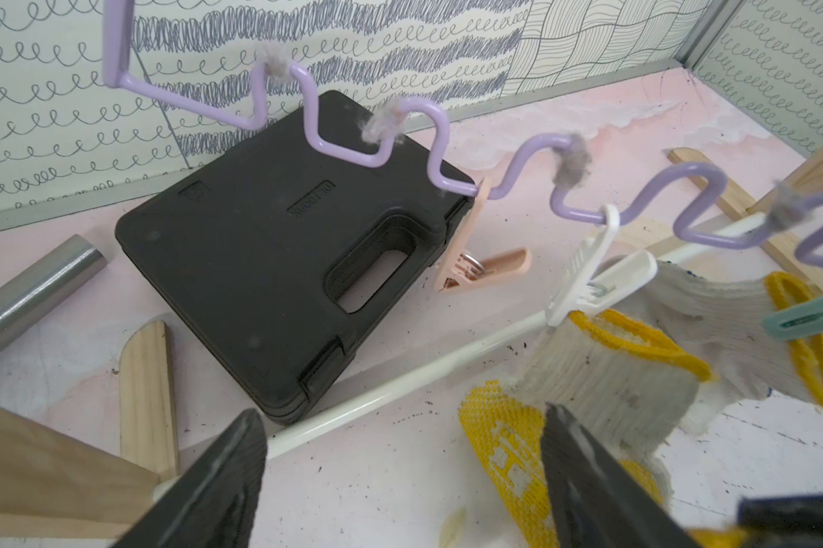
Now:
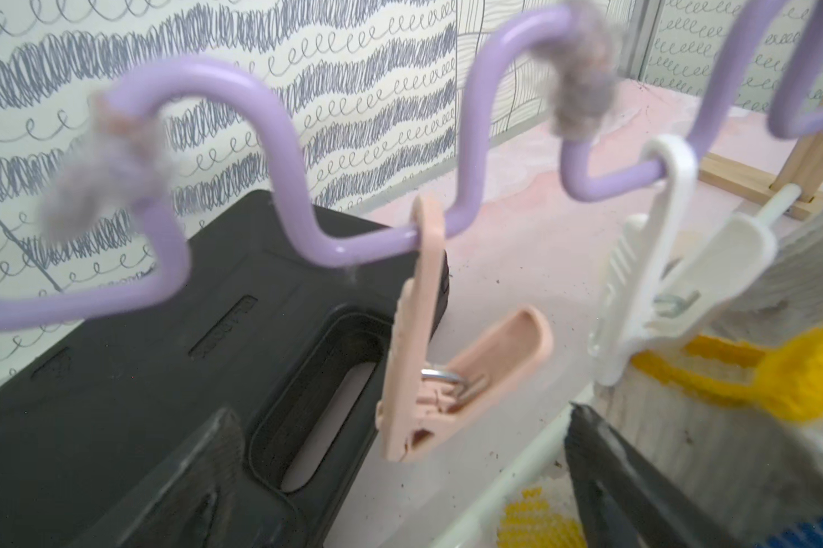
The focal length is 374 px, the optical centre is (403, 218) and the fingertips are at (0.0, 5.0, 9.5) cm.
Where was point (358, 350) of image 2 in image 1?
[395, 240]
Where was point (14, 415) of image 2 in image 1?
[172, 219]
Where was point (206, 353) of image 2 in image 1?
[299, 213]
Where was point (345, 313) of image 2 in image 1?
[397, 213]
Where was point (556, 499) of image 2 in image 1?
[506, 386]
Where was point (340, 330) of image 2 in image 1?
[389, 223]
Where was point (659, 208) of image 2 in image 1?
[599, 237]
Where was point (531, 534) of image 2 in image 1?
[485, 405]
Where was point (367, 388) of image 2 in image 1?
[403, 267]
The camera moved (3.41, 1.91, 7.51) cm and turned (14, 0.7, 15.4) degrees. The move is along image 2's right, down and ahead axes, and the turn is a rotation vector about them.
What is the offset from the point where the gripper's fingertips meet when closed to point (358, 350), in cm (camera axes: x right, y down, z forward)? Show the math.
Match in image 1: (395, 240)
Lens distortion: small
Without the rotation = (395, 240) rotated by (-14, -0.7, -15.4) degrees = (409, 336)
Shift in x = 409 - 358 = 51 px
Pixels from centre = 409 - 403 = 6 px
Depth = (focal length · move right - pixels from centre · move ahead) / shift = (374 · 3.41 - 6 · 7.51) / 51 = (1275.34 - 45.06) / 51 = 1230.28 / 51 = 24.1 cm
Right of the camera ≈ -2.9 cm
Down from the camera ≈ 8.0 cm
From the fingertips = (right, down, depth) - fingertips = (-2.9, 8.0, 24.1) - (0.0, 5.0, 9.5) = (-2.9, 3.0, 14.6) cm
Between the fingers? no
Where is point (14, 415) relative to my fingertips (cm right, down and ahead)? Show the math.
Match in image 1: (172, 219)
Lens distortion: small
Without the rotation = (172, 219) rotated by (-14, -0.7, -15.4) degrees = (175, 379)
Shift in x = 175 - 14 = 161 px
Pixels from centre = 175 - 403 = -228 px
Depth = (focal length · move right - pixels from centre · move ahead) / shift = (374 · 3.41 - (-228) · 7.51) / 161 = (1275.34 - (-1712.28)) / 161 = 2987.62 / 161 = 18.6 cm
Right of the camera ≈ -19.4 cm
Down from the camera ≈ 9.3 cm
From the fingertips = (right, down, depth) - fingertips = (-19.4, 9.3, 18.6) - (0.0, 5.0, 9.5) = (-19.4, 4.3, 9.1) cm
Between the fingers? no
